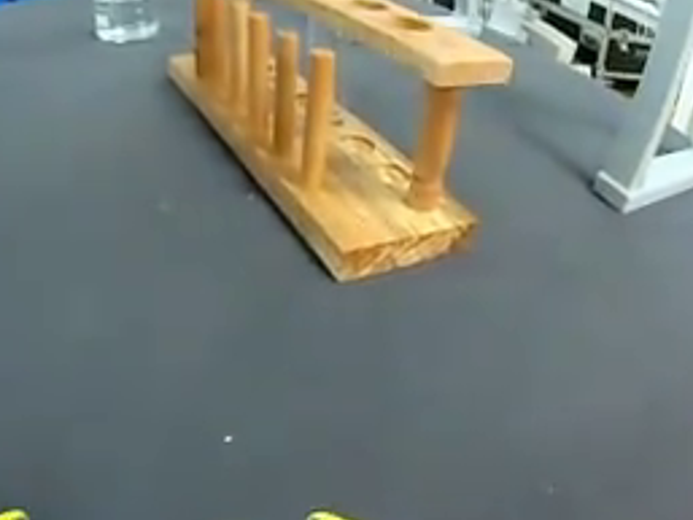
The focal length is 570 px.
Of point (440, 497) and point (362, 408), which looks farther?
point (362, 408)

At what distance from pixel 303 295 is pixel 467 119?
0.212m

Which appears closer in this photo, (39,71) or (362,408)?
(362,408)

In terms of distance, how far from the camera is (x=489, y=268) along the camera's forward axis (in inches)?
9.39

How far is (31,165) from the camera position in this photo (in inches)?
10.52

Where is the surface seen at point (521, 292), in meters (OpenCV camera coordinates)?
(0.074, 0.012, 0.229)

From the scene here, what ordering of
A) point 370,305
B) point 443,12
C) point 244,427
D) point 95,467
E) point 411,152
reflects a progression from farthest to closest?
point 443,12 → point 411,152 → point 370,305 → point 244,427 → point 95,467

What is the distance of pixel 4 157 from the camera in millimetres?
272

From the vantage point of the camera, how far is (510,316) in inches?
8.48

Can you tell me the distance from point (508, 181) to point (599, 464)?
172 millimetres

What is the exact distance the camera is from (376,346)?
194mm

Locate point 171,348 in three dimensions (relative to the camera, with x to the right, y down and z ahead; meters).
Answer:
(-0.057, 0.029, 0.180)

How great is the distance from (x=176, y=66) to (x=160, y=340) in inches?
9.70

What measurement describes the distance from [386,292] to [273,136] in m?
0.094

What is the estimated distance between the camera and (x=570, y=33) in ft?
9.791

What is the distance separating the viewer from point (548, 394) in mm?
187

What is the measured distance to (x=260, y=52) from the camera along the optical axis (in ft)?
0.850

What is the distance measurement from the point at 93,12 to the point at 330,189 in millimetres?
463

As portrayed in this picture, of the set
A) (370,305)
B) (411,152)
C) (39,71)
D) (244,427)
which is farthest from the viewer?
(39,71)

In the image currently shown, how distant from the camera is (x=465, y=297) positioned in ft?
0.725

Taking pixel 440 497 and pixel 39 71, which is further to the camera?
pixel 39 71

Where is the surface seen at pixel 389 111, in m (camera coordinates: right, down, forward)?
(0.031, -0.094, 0.359)

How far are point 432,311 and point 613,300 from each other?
0.091 metres
